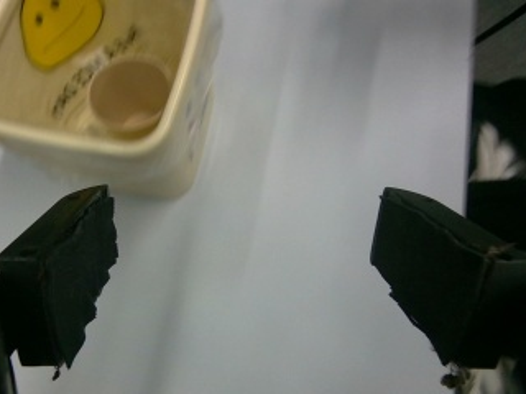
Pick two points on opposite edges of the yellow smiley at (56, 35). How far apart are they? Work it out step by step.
Actual size ≈ 6.6 cm
Endpoints: (22, 35), (94, 35)
Apparent size = 94 - 22 = 72 px
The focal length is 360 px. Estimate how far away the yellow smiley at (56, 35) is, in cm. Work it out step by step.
Depth = focal length × actual size / apparent size = 360 × 6.6 / 72 = 33.0 cm
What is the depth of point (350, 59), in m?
0.392
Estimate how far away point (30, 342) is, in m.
0.069
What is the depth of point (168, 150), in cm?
25.0
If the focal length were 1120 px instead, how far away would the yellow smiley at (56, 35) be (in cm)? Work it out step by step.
Depth = focal length × actual size / apparent size = 1120 × 6.6 / 72 = 102.7 cm
